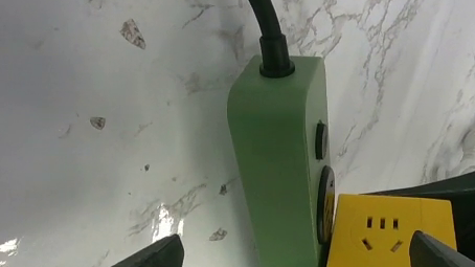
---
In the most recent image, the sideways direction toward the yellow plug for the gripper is right.
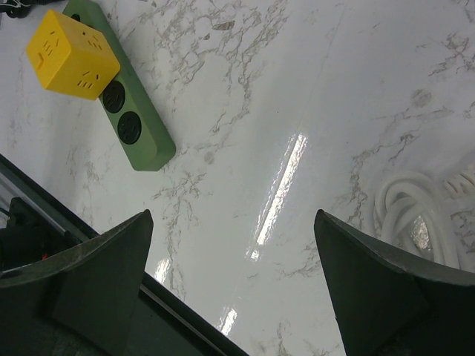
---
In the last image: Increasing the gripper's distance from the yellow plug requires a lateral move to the right.
